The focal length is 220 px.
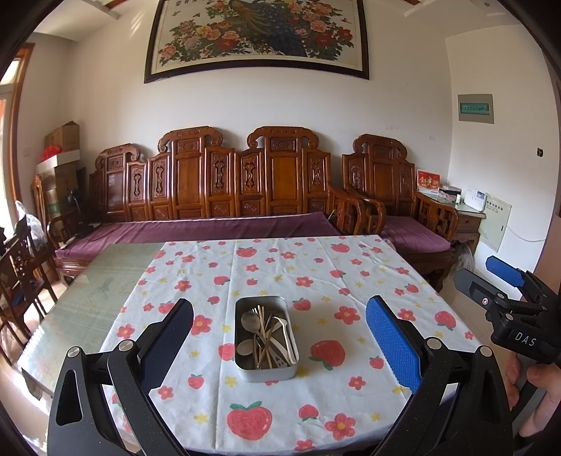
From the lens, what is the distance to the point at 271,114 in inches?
54.91

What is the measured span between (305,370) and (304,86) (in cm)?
170.0

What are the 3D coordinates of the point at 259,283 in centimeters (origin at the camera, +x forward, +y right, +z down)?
(65.2, -6.4, 13.9)

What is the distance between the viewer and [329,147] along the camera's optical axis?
152.5 centimetres

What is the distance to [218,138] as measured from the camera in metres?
1.394

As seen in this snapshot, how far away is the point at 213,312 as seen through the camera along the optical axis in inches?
20.97

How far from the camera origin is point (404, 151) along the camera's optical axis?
151.0 cm

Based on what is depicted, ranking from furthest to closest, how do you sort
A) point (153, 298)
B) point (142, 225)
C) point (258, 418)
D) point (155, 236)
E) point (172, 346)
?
1. point (142, 225)
2. point (155, 236)
3. point (153, 298)
4. point (258, 418)
5. point (172, 346)

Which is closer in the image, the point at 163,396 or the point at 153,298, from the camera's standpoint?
the point at 163,396

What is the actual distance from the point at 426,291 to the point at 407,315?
0.166 metres

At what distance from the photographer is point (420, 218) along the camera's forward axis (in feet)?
4.997

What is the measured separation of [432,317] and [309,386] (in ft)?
1.357

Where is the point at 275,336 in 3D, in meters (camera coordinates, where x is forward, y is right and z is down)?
(0.465, -0.010, 0.228)

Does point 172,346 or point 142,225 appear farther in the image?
point 142,225

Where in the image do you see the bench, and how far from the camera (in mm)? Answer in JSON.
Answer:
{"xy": [257, 227], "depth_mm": 1336}

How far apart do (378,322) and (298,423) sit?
33.1 cm

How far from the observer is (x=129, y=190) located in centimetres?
140.8

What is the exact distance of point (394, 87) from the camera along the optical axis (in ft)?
4.317

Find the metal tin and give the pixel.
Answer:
[265, 368]
